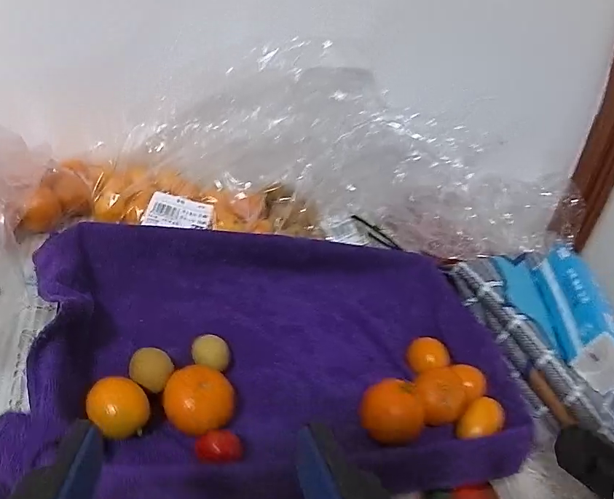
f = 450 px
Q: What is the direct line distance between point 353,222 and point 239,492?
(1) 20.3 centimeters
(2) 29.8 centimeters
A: 2
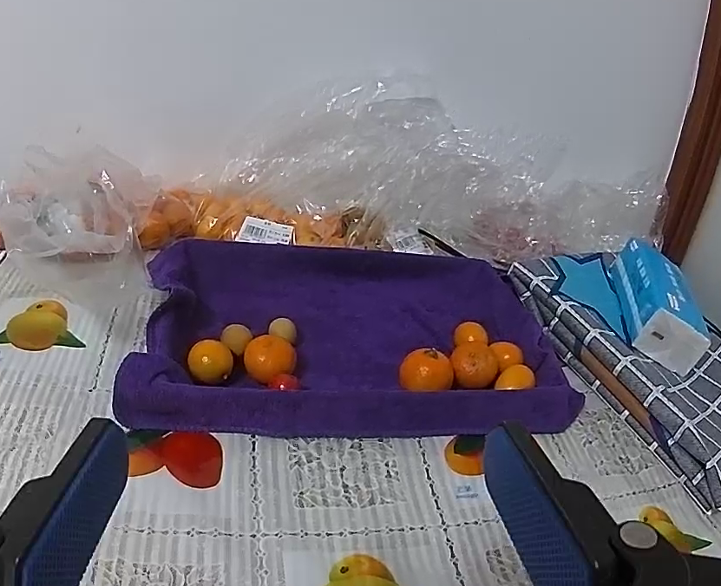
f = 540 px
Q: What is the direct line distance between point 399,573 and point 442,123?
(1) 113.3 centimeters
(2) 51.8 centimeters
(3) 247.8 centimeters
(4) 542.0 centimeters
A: 2
